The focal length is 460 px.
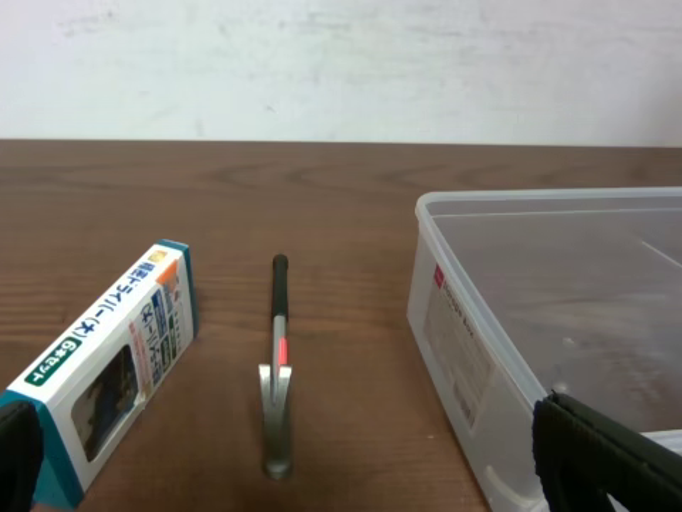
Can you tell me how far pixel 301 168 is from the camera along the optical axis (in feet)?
1.794

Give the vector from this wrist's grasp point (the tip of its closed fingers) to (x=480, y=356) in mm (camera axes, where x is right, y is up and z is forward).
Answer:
(76, -15, 137)

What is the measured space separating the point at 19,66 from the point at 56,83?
0.135 ft

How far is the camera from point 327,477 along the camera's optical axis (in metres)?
0.251

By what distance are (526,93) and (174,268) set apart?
1.722 feet

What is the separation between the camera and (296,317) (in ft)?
1.144

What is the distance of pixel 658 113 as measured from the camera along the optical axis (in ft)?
2.137

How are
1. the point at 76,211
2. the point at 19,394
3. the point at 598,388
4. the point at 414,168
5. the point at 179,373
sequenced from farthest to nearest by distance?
the point at 414,168 > the point at 76,211 > the point at 598,388 > the point at 179,373 > the point at 19,394

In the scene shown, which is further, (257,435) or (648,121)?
(648,121)

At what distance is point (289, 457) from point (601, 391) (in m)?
0.213

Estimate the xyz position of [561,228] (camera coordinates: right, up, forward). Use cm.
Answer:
(15.8, 2.0, 34.4)

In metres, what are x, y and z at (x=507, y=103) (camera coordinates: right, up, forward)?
(0.214, 0.198, 0.614)

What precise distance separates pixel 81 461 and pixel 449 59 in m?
0.554

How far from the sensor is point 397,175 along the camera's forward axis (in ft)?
1.814

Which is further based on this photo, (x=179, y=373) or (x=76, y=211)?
(x=76, y=211)

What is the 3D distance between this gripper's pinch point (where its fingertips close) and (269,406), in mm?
148

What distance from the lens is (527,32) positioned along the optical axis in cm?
56.3

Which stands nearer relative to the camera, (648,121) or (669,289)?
(669,289)

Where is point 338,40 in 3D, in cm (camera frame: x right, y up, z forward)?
(-0.4, 25.1, 53.8)

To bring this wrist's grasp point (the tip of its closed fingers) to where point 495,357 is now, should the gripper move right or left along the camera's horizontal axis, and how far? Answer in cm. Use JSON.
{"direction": "right", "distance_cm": 7.6}

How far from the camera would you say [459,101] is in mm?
603

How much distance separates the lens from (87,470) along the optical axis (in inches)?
8.76

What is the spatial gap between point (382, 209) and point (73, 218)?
30.7 cm

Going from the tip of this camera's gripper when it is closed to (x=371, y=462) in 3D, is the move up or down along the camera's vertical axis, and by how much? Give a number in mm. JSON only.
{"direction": "down", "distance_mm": 83}

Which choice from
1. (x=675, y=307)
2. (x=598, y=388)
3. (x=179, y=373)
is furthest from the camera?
(x=675, y=307)

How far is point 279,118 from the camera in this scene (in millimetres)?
584

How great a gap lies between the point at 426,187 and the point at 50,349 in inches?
16.70
